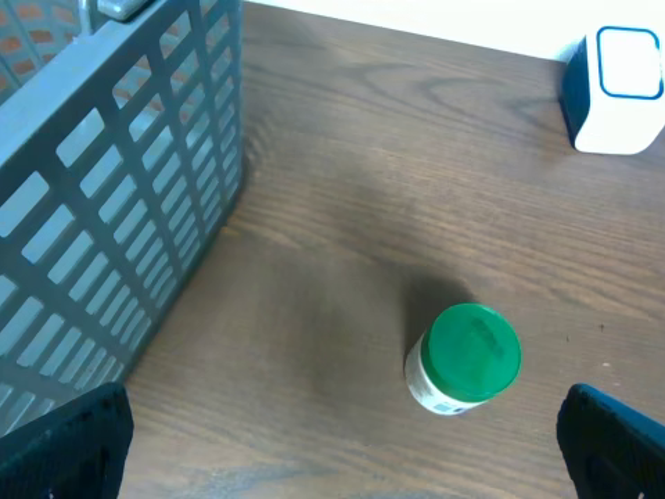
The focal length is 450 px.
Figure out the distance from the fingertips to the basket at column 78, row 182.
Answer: 15.8 cm
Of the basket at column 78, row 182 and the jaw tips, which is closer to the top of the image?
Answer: the basket at column 78, row 182
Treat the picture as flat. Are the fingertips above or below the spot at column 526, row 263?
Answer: below
